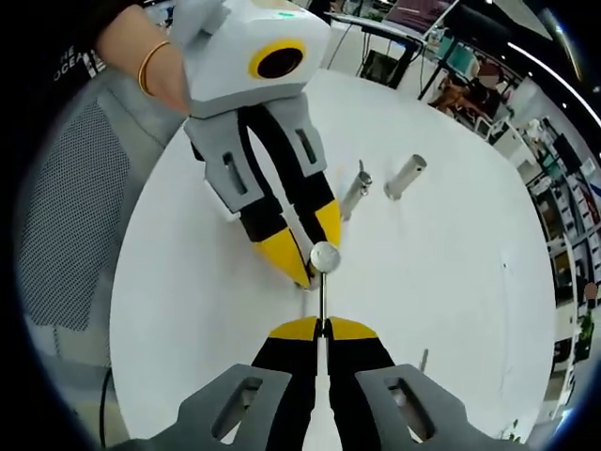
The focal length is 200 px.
What's the depth to the surface at (218, 92)?
(a) 0.071 m
(b) 0.131 m
(c) 0.243 m
(d) 0.038 m
(a) 0.071 m
I want to know how far the surface at (378, 180) is from the surface at (180, 348).
(a) 0.162 m
(b) 0.290 m
(b) 0.290 m
Can you see whether the surface at (214, 207) or the surface at (298, 73) is farther from the camera?
(a) the surface at (214, 207)
(b) the surface at (298, 73)
(a) the surface at (214, 207)
How much distance separates the camera from the surface at (207, 352)?
(a) 0.234 m
(b) 0.425 m
(c) 0.129 m
(c) 0.129 m
